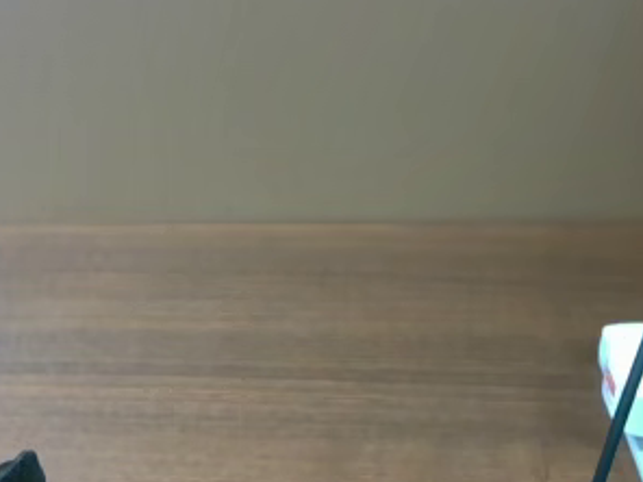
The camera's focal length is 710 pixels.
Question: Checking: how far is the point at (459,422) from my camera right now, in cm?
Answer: Estimated at 38.4 cm.

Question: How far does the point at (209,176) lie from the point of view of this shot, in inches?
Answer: Depth: 25.2 in.

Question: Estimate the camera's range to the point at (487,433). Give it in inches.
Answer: It's roughly 14.8 in from the lens.

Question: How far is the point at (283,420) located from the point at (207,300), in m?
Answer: Around 0.152 m, point to point.

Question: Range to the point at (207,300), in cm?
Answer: Looks like 52.4 cm.

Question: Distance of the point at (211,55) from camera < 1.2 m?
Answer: yes

